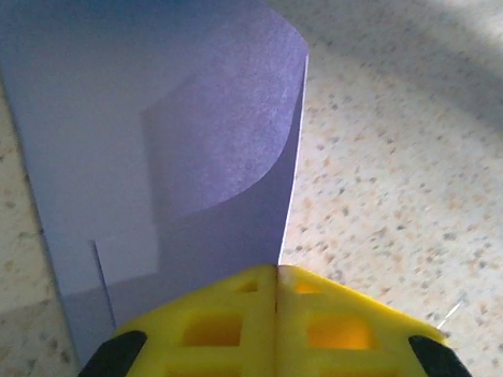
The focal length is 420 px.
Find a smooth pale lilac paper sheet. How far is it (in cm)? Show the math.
Position in the image: (154, 91)
Edges: (30, 179), (302, 107)
Span in the image = √((302 − 30)² + (179 − 107)²) = 281 px
Physical span ≈ 9.9 cm
Depth = focal length × physical span / span in the image = 420 × 9.9 / 281 = 14.8 cm
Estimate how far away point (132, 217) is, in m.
0.117
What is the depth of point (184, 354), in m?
0.059
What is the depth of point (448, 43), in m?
0.251
